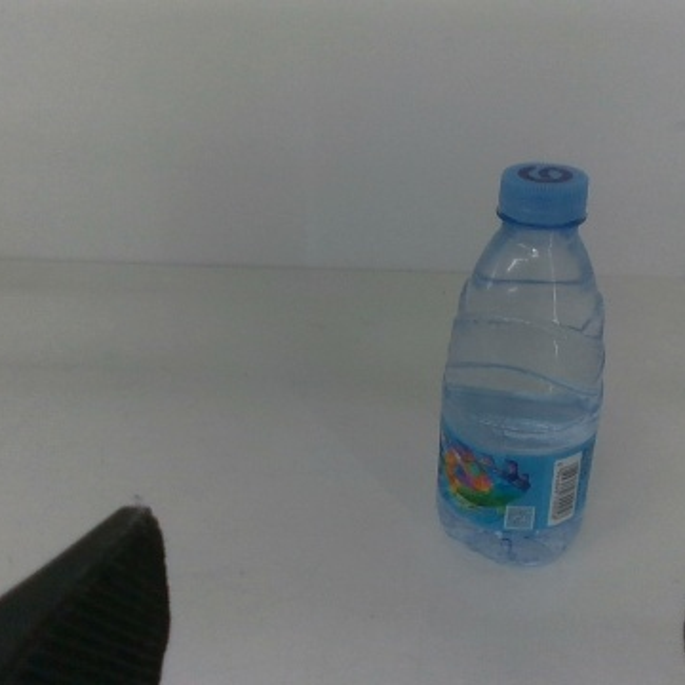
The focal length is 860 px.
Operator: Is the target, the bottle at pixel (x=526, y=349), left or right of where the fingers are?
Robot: Confirmed: right.
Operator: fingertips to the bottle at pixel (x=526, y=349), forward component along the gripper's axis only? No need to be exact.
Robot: Around 20cm to go.
